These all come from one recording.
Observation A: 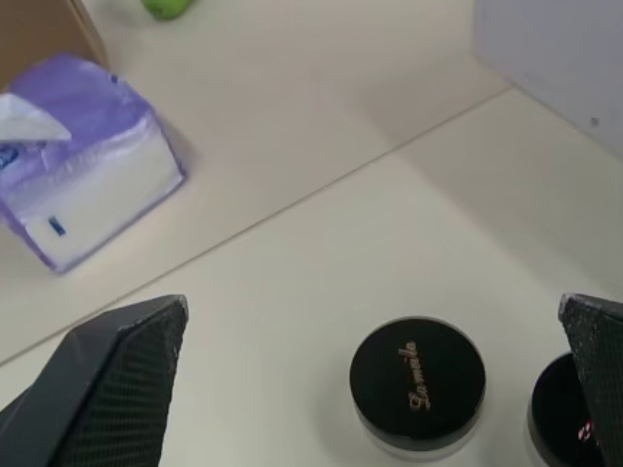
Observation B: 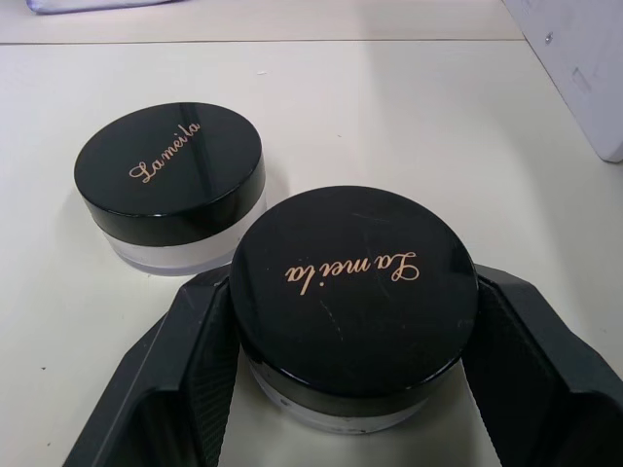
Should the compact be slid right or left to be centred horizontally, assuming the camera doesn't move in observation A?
left
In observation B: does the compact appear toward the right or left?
left
